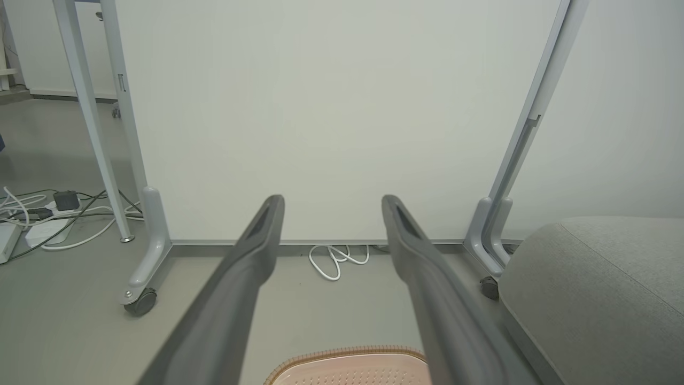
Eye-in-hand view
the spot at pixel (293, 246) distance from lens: 87.9 centimeters
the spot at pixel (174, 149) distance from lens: 62.0 centimeters
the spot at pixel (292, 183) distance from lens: 70.3 centimeters
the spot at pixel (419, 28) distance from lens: 57.4 centimeters
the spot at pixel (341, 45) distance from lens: 56.9 centimeters
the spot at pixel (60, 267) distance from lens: 68.2 centimeters
